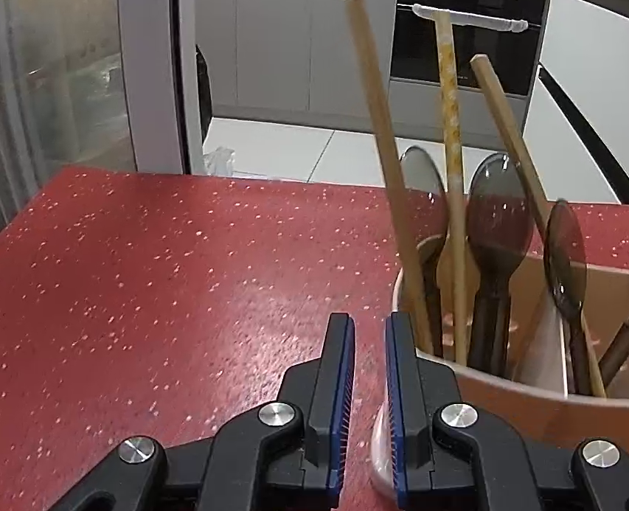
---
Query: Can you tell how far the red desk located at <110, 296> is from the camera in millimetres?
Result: 355
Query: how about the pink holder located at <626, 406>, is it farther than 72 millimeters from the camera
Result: yes
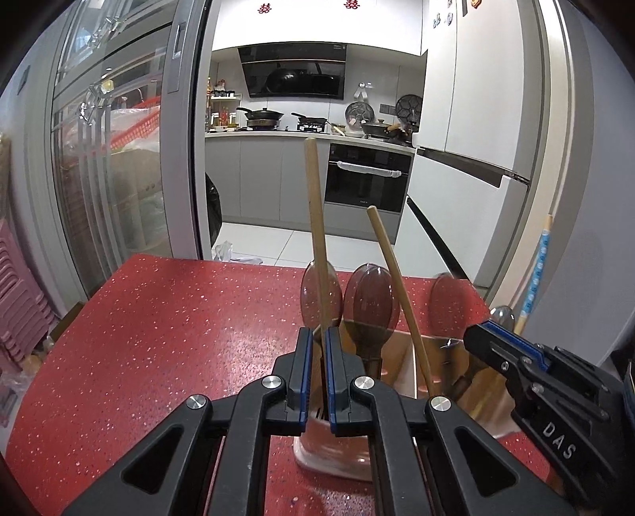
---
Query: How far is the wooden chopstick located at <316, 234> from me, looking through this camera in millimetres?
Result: 123
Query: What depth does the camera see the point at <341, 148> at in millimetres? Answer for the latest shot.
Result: 1575
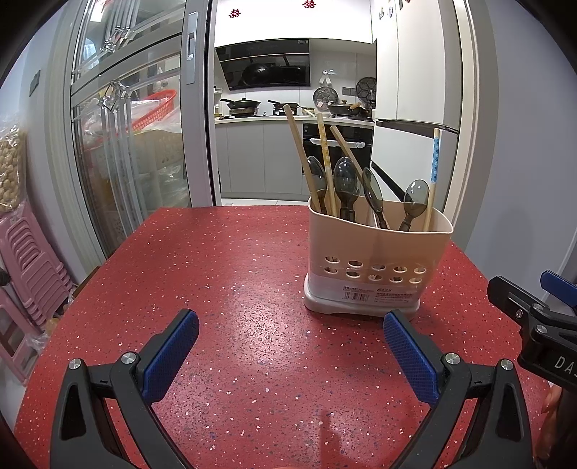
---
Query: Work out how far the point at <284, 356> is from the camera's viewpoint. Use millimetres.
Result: 216
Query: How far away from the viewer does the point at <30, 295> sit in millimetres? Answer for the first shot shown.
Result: 348
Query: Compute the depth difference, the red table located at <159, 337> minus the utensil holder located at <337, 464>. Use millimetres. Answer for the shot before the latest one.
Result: 128
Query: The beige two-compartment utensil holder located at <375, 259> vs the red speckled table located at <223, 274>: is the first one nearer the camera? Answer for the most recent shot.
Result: yes
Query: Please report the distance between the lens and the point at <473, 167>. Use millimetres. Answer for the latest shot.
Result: 348
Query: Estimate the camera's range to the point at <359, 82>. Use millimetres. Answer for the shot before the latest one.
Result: 1659
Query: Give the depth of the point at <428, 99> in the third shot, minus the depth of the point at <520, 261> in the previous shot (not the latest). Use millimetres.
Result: 143
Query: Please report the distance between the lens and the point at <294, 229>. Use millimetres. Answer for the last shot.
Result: 451
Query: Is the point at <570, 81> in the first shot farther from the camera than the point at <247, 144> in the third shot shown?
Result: no
